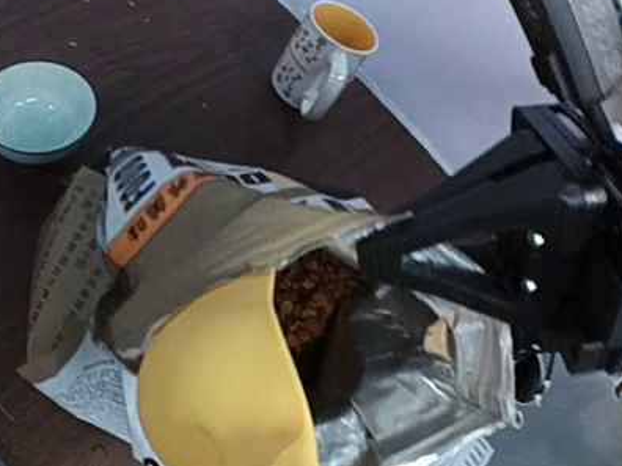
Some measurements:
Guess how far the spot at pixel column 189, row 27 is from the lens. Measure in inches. 25.2 in.
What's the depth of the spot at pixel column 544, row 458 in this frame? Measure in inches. 22.8 in.
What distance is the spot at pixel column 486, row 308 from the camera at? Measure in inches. 7.6 in.
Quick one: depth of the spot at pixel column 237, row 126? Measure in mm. 593 mm.
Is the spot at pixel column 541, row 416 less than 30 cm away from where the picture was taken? No.
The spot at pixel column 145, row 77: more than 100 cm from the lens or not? No.
